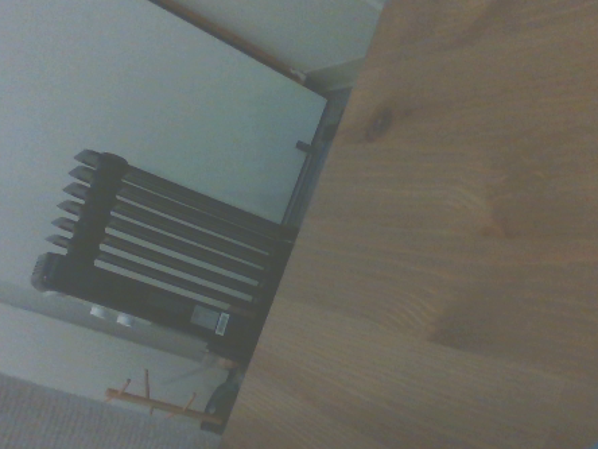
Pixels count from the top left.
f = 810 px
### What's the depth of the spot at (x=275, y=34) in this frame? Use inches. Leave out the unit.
83.3

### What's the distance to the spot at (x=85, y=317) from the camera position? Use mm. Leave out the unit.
2018

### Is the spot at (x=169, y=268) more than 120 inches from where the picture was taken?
No

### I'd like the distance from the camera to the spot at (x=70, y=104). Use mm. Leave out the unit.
2012

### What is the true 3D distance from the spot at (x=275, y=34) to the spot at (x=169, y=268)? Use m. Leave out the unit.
0.722

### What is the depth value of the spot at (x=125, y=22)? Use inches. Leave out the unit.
81.4

